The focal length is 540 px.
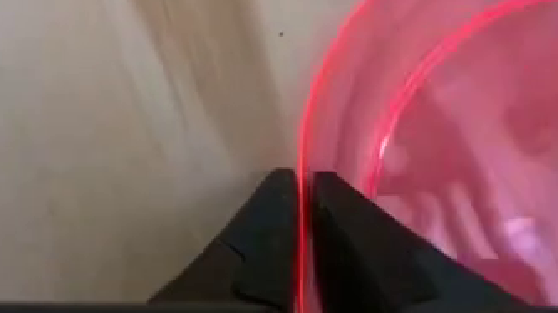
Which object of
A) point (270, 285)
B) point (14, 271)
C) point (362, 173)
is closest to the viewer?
point (270, 285)

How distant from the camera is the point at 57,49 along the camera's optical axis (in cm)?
9.6

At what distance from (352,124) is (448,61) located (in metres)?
0.027

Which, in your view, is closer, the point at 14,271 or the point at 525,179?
the point at 14,271

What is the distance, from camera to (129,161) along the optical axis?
0.100 meters

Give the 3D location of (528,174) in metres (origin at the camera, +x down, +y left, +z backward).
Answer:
(0.004, -0.057, -0.126)

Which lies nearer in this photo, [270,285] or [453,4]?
[270,285]

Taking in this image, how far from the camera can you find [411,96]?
121 mm

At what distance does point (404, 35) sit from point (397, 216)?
0.040 meters

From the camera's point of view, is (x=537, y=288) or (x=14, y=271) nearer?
(x=14, y=271)

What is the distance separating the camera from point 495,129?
0.408ft

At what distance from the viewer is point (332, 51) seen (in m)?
0.115

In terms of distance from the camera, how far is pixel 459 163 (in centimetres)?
12.3

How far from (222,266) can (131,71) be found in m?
0.049

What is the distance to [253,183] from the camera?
10.8 cm

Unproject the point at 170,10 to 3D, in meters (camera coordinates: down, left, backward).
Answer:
(-0.029, 0.021, -0.103)

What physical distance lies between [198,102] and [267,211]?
1.22 inches

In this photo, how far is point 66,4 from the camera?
9.7cm

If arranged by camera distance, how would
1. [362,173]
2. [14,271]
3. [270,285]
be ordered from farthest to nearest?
1. [362,173]
2. [14,271]
3. [270,285]

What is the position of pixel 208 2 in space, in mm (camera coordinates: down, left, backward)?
(-31, 14, -106)

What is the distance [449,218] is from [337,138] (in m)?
0.031

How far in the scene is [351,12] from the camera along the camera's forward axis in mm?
117

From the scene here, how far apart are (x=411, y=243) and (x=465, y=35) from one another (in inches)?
2.65
